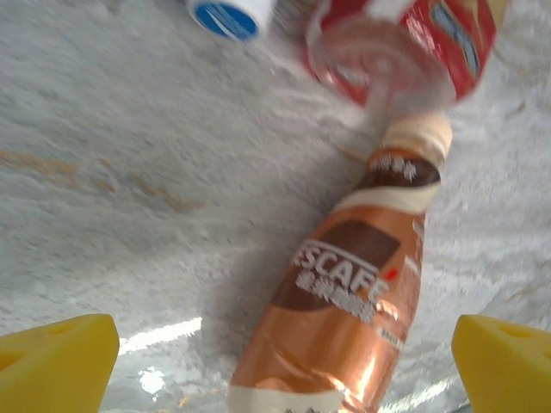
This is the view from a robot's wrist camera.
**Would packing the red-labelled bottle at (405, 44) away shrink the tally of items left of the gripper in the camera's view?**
no

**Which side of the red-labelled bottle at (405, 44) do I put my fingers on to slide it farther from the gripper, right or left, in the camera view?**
left

